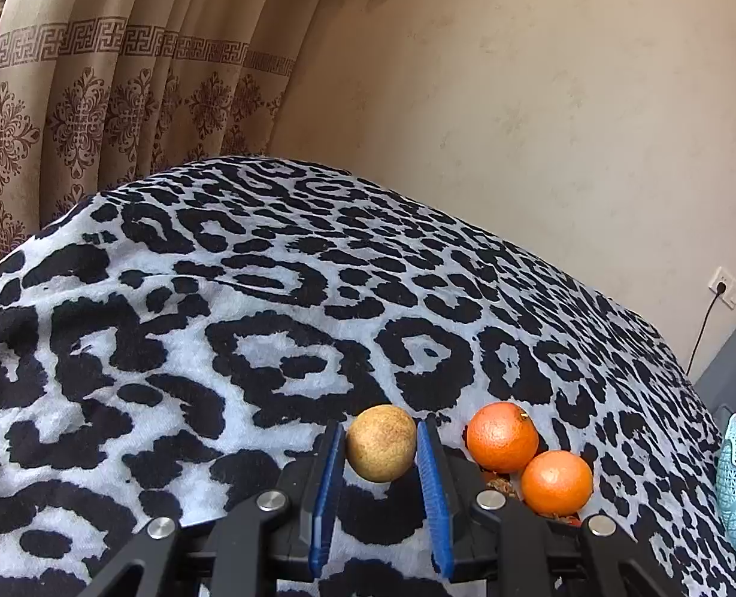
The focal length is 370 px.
Seen from the camera, of the tan round fruit located at column 382, row 442 and the leopard-print cloth located at column 205, row 361 the further one is the leopard-print cloth.
The distance between the lens and the curtain located at column 115, row 121 is 41.4 cm.
The depth of point column 320, row 392 is 18.1 cm.
